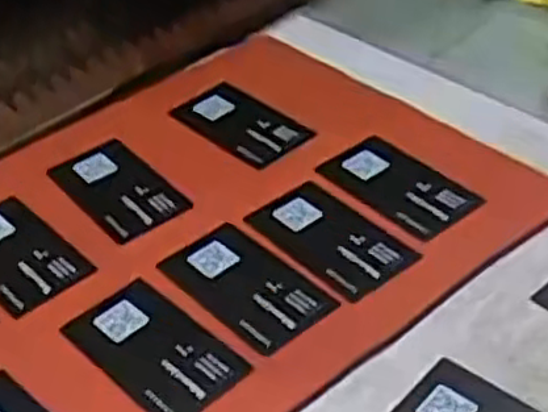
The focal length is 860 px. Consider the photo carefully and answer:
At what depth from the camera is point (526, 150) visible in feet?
1.73

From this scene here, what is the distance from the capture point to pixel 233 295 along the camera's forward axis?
428mm

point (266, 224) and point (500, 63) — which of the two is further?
point (500, 63)

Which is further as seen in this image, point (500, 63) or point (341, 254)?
point (500, 63)

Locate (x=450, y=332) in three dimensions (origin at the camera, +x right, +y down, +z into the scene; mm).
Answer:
(84, 60, 410)

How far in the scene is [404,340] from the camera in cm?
40.5

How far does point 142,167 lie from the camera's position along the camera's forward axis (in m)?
0.52

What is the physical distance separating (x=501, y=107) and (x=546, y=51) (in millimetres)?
85

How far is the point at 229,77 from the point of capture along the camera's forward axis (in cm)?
60.4

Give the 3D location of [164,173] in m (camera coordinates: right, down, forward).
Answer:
(-0.066, -0.020, 0.521)

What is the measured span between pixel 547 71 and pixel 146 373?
360 mm

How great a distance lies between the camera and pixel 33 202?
1.636 ft

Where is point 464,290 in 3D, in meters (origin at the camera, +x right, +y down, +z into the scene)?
(0.096, 0.042, 0.434)

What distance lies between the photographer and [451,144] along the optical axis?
533 millimetres

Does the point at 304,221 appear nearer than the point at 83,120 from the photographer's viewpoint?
Yes

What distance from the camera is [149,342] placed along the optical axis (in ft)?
1.35

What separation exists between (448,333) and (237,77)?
26.7 cm

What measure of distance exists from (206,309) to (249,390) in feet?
0.18

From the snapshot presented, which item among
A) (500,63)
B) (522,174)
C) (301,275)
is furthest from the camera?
(500,63)

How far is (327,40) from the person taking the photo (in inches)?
24.66

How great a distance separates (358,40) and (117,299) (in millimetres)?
292

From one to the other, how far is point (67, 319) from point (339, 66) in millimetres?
280

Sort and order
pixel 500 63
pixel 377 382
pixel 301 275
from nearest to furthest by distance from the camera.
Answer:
pixel 377 382 < pixel 301 275 < pixel 500 63
